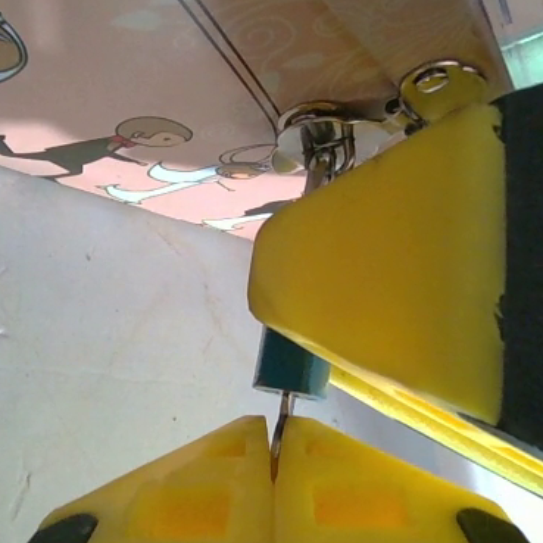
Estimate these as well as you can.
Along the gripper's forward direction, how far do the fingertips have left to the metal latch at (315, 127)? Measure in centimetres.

2.0

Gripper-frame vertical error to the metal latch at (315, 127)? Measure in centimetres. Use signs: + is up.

4.8

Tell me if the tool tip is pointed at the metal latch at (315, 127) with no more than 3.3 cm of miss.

no

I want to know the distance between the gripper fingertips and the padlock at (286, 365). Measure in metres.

0.016

